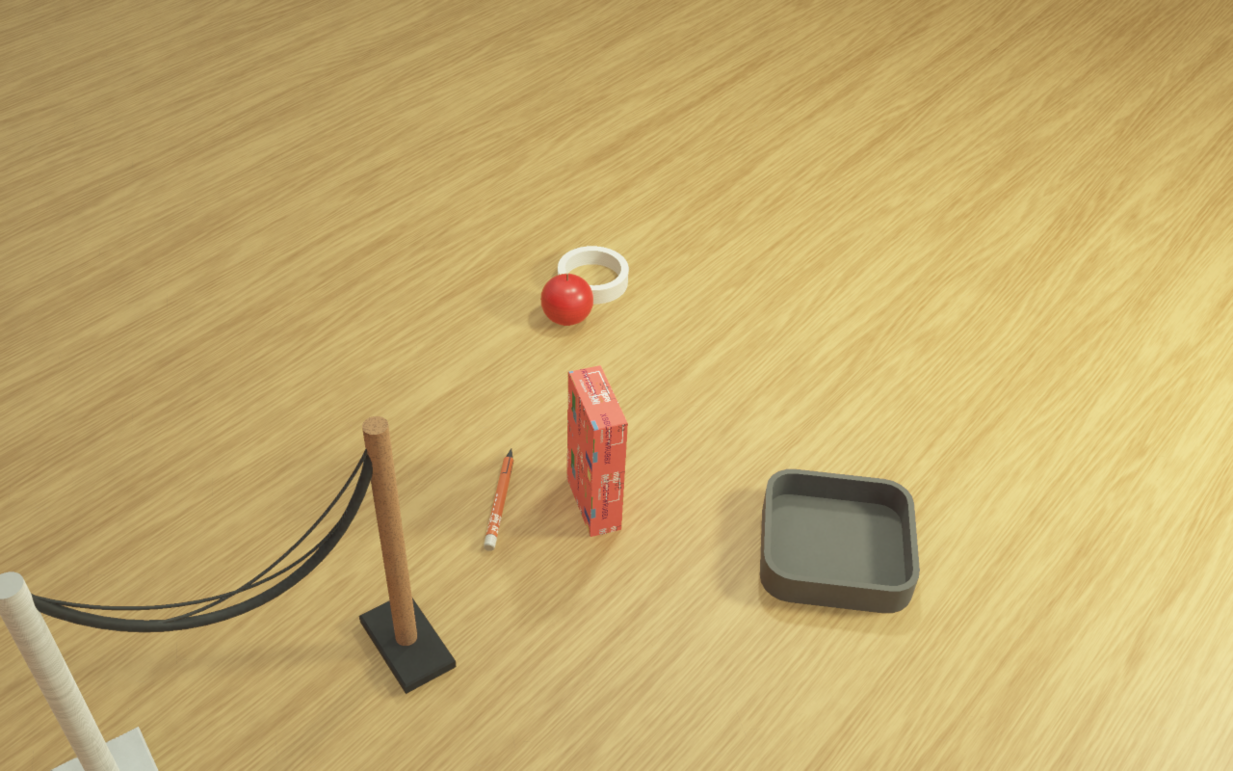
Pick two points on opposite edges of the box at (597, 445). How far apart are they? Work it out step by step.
Actual span: about 18.9 cm
Edges: (596, 535), (598, 366)
Span in pixels = sqrt((598 - 596)^2 + (535 - 366)^2) = 169 px
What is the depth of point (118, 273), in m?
1.610
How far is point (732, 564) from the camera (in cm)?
129.4
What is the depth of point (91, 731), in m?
0.995
